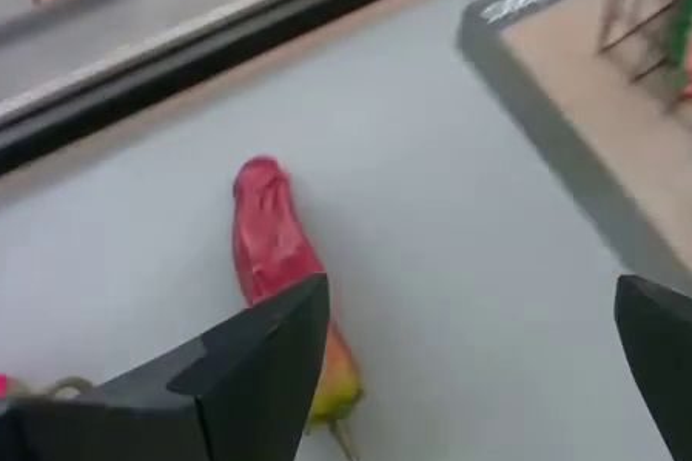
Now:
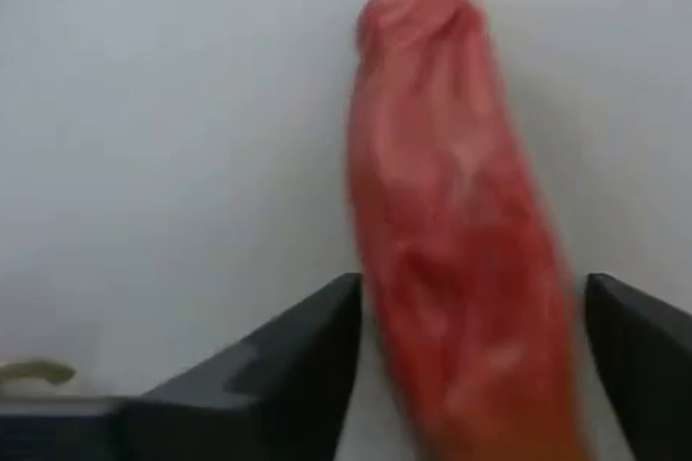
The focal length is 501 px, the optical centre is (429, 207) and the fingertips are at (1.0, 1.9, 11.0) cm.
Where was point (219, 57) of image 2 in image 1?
[167, 208]
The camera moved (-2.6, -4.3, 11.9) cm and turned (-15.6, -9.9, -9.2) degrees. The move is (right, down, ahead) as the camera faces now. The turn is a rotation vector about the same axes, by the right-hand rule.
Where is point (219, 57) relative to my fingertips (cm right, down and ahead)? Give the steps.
Same point in image 1: (167, 208)
Lens distortion: small
Without the rotation = (167, 208) rotated by (15.6, 9.9, 9.2) degrees = (274, 39)
Disparity in x = 274 - 219 = 55 px
Pixels from centre = 274 - 429 = -155 px
Depth = (focal length × move right - pixels from centre × move ahead) / disparity = (501 × (-2.6) - (-155) × 11.9) / 55 = (-1302.6 - (-1844.5)) / 55 = 541.9 / 55 = 9.9 cm
Right of the camera = (x - centre x) × depth / focal length = (219 - 429) × 9.9 / 501 = -4.1 cm
Down from the camera = (y - centre y) × depth / focal length = (57 - 207) × 9.9 / 501 = -3.0 cm
From the fingertips = (right, down, depth) - fingertips = (-4.1, -3.0, 9.9) - (1.0, 1.9, 11.0) = (-5.1, -4.9, -1.1) cm
If I closed now, would that point be between the fingertips? no
